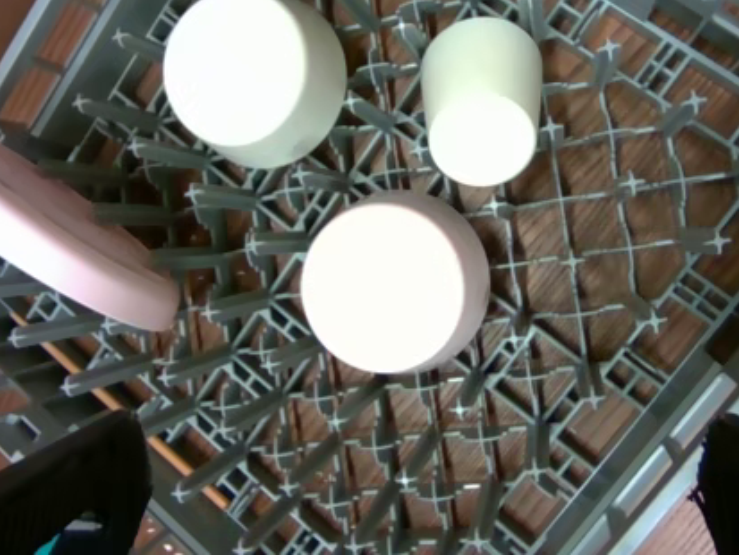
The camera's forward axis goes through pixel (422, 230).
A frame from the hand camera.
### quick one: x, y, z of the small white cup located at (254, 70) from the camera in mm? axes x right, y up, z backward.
(-103, 98, -355)

